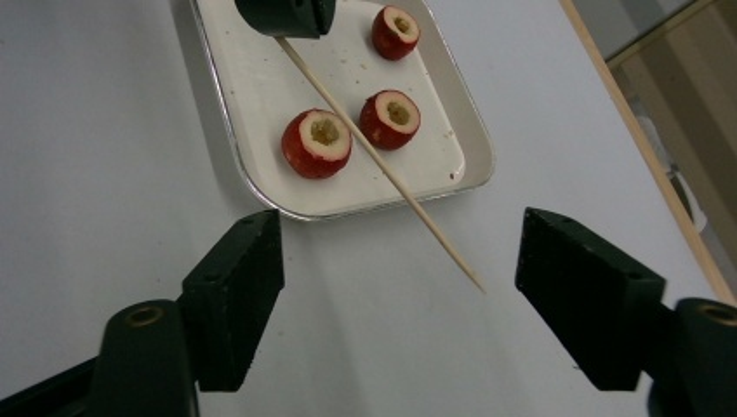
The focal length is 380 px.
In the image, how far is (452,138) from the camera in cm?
23.5

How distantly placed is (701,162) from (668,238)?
3.824 ft

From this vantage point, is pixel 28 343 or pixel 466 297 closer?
pixel 28 343

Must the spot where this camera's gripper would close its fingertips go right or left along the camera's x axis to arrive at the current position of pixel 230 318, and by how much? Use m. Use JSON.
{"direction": "left", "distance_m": 0.032}

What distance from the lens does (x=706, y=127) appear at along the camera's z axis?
116.0 centimetres

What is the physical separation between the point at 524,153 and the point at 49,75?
267mm

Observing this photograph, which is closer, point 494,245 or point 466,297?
point 466,297

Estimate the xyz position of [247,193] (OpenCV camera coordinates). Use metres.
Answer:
(-0.051, -0.006, 0.161)

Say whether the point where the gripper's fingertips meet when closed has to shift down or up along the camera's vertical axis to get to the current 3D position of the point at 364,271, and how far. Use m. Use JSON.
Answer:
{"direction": "down", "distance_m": 0.023}

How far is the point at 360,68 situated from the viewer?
0.218 metres

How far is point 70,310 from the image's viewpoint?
119 millimetres

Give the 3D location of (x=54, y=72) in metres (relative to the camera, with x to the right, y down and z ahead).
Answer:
(-0.118, -0.051, 0.142)

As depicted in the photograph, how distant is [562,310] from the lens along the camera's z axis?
82mm

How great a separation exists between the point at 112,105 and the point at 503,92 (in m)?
0.252

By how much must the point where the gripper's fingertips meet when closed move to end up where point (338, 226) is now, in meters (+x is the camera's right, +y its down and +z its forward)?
(-0.023, 0.002, 0.064)

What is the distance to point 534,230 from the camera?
9.3 centimetres

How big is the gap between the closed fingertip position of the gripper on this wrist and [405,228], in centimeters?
8.4

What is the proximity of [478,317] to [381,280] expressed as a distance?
0.060 meters

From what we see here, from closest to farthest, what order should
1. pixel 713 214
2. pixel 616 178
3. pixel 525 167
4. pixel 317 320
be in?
pixel 317 320, pixel 525 167, pixel 616 178, pixel 713 214

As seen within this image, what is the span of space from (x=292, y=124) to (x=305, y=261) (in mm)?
59

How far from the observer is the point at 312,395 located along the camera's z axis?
0.472 ft

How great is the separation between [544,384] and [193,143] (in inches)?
8.39

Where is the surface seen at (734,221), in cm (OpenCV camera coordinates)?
(111.5, 4.1, 114.3)

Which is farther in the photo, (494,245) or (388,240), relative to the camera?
(494,245)

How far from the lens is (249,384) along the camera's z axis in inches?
5.32

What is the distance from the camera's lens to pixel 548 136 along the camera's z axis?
0.975 feet

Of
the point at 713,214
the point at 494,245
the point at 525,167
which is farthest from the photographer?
the point at 713,214
